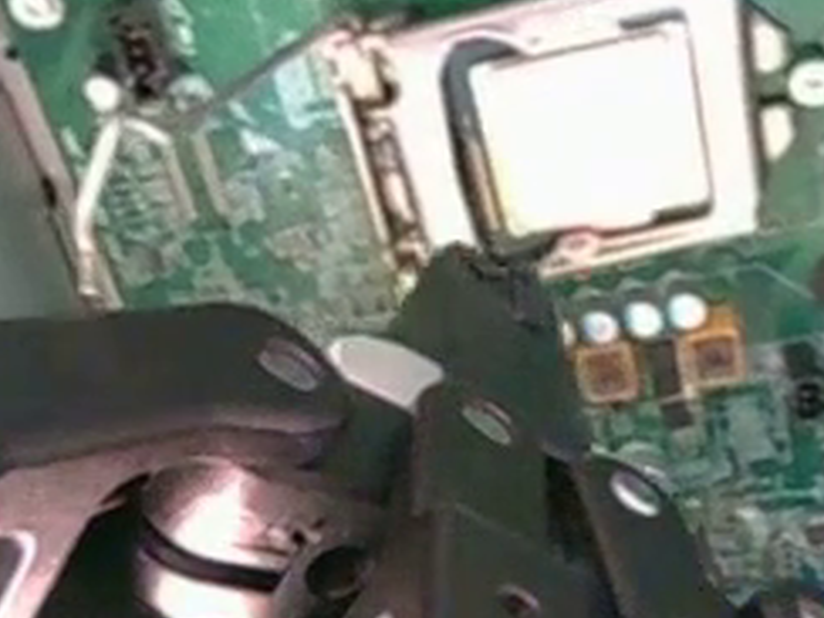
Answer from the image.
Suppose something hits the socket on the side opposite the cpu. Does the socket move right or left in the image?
right
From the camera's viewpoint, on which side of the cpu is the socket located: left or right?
left
